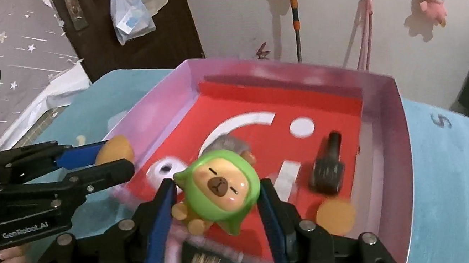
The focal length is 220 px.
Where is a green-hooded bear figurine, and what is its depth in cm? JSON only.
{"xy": [219, 186], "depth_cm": 10.0}
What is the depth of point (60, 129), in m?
0.458
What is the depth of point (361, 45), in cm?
89.2
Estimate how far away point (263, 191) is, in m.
0.105
